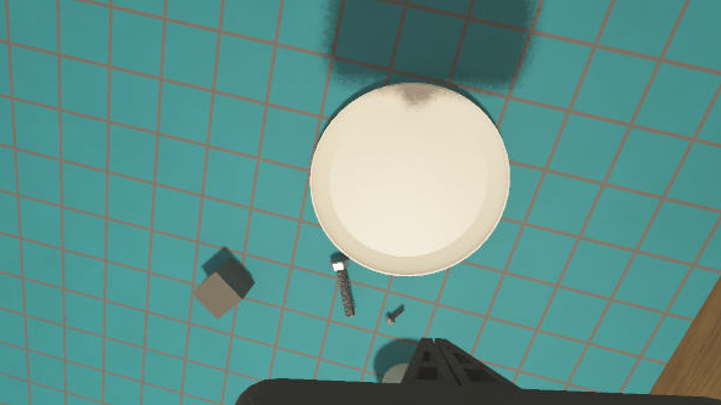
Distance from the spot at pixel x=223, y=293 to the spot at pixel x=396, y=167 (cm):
19.6 cm
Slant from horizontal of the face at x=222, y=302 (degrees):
0°
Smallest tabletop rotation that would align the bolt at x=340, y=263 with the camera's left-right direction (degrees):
79°
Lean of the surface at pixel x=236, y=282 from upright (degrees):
1°
